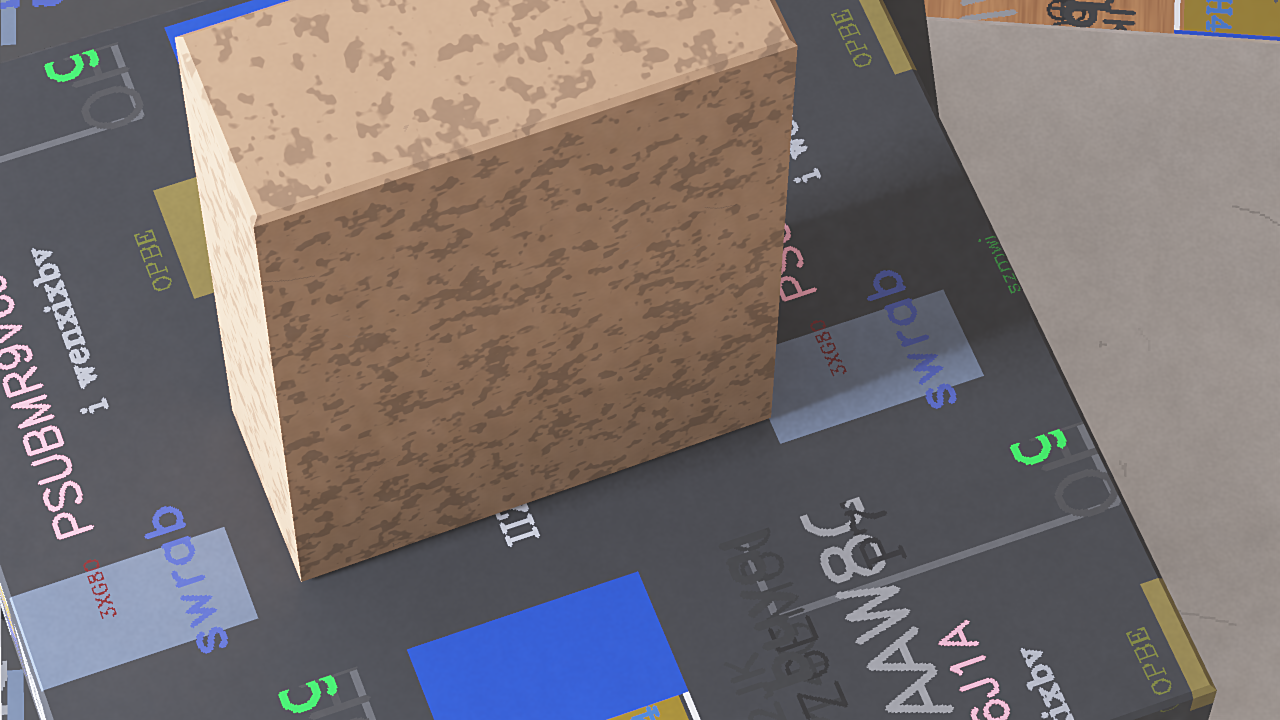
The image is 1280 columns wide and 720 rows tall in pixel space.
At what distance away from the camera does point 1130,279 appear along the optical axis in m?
0.697

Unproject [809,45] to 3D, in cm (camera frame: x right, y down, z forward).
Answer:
(2.5, -4.5, 64.1)

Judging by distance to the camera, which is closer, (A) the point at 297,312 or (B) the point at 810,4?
(A) the point at 297,312

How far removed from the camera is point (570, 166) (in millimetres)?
531

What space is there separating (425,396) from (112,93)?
0.095 meters

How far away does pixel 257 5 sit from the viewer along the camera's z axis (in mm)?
643

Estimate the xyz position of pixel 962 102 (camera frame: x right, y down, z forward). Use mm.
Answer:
(52, -41, 713)

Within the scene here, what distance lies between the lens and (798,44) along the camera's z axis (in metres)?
0.641

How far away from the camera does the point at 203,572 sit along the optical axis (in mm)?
599

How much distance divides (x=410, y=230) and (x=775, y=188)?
52 mm

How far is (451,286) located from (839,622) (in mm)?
84

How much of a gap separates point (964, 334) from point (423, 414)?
0.288 ft

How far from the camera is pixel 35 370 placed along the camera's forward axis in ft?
2.014

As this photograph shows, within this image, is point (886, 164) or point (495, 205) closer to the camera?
point (495, 205)

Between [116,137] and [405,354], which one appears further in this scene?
[116,137]

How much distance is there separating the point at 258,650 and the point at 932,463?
0.096 meters

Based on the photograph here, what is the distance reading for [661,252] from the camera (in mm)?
558

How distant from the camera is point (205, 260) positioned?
62.3 cm

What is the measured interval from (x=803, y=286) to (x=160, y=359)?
90 millimetres

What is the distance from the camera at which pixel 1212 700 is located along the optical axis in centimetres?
59.5

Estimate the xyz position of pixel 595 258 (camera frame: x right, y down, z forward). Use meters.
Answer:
(-0.006, -0.013, 0.553)
